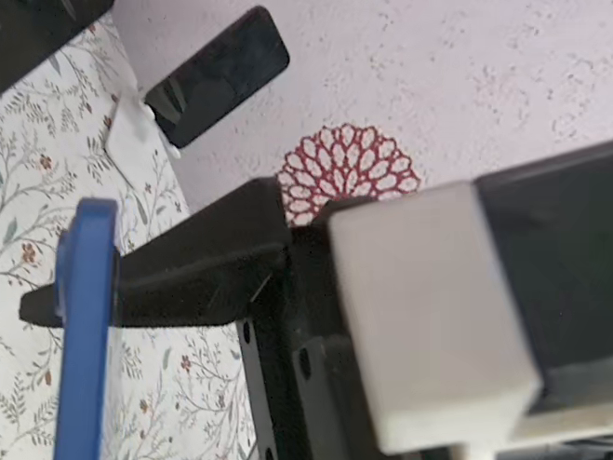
The phone located at [83, 401] sits 10.3 cm from the camera.
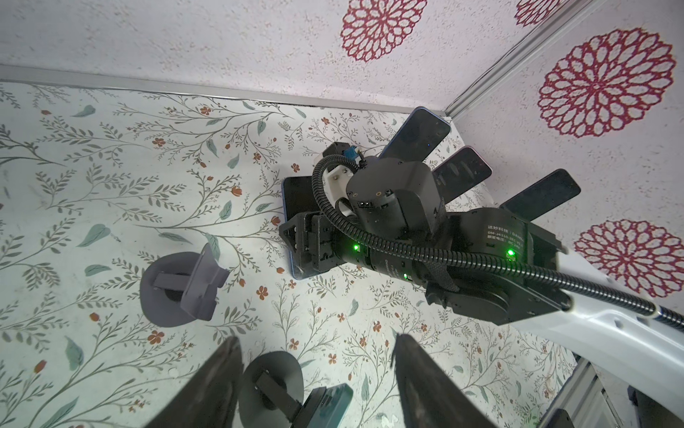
The dark round stand located at [255, 370] sits 30.1 cm from the camera.
